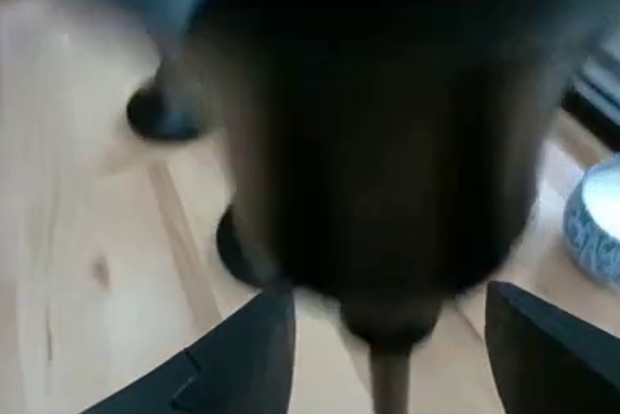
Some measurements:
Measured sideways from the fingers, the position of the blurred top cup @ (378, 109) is 0.7 centimeters to the left.
